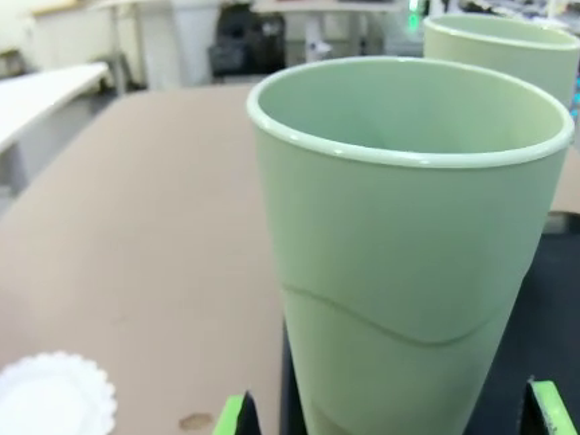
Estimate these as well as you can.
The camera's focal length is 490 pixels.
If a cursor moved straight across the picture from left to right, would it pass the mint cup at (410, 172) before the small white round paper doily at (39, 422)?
no

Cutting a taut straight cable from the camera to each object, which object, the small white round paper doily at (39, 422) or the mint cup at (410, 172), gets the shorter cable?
the mint cup

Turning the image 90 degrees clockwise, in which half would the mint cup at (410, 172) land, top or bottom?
bottom

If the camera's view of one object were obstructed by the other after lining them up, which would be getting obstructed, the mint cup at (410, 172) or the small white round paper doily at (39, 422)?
the small white round paper doily

